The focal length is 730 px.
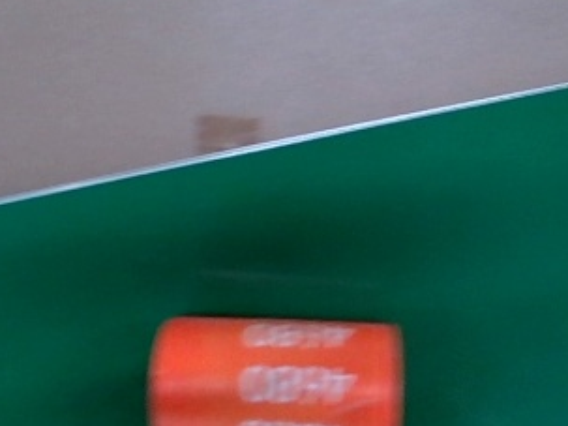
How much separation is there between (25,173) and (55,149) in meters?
0.02

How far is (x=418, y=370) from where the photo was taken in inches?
10.64

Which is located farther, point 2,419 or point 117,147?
point 117,147

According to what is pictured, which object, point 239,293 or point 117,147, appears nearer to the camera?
point 239,293

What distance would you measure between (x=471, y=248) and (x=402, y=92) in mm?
92

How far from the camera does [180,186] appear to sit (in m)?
0.27

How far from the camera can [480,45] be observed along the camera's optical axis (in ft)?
1.04

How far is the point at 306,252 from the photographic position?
0.27 metres

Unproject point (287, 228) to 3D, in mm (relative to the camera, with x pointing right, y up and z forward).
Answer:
(2, -6, 265)

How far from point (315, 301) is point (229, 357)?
5.5 centimetres

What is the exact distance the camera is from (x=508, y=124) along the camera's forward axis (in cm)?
25.4

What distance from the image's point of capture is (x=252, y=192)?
26.3 cm

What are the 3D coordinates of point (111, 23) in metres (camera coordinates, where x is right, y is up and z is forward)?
(-0.077, 0.084, 0.327)

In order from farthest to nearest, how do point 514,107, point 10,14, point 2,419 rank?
point 10,14 → point 2,419 → point 514,107

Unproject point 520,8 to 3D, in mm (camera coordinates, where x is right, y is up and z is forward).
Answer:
(103, 89, 314)

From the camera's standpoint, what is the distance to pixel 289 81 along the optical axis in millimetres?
326

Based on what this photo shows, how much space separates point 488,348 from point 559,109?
0.297ft

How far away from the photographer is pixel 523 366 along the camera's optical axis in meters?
0.27

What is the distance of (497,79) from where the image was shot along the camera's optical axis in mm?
320

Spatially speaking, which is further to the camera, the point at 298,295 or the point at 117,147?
the point at 117,147

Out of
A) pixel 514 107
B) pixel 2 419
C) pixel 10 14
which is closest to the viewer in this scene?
pixel 514 107

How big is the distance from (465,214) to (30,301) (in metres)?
0.16

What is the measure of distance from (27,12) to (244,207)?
5.83 inches
